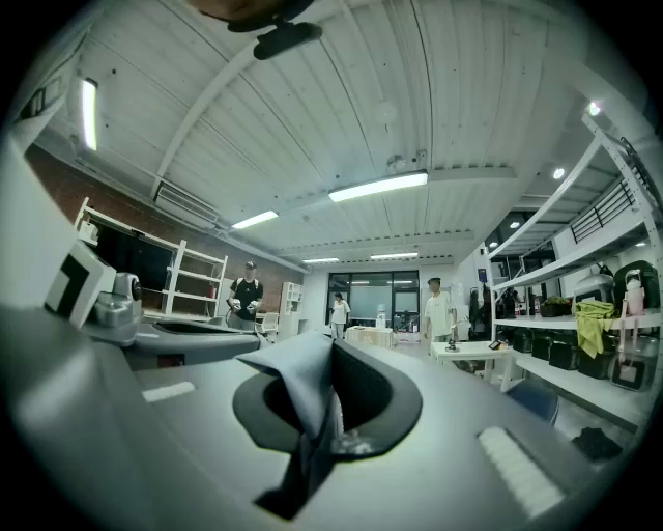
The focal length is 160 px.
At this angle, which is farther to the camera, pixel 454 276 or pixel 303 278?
pixel 303 278

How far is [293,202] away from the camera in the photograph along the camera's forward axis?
2.51 metres

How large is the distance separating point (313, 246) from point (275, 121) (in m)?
3.45

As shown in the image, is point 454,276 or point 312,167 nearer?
point 312,167

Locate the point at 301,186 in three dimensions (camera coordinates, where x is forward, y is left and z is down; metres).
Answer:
(2.189, 0.482, -1.160)

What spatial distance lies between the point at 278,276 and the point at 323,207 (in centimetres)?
348.2

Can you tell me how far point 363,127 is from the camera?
1266 mm

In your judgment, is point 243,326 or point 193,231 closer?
point 243,326

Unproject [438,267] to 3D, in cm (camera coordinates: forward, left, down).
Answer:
(460.9, -345.3, 12.4)

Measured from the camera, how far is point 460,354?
1106mm

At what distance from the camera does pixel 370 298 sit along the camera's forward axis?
5.36 metres

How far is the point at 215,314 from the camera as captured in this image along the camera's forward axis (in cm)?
270.1

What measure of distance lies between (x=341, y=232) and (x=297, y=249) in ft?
5.78

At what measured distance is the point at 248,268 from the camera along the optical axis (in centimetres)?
218.0

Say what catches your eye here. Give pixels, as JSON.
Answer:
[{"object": "tablecloth", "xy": [294, 376]}]

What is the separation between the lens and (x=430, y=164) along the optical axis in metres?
1.55

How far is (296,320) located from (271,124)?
17.373ft

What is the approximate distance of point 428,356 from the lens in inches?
119.56
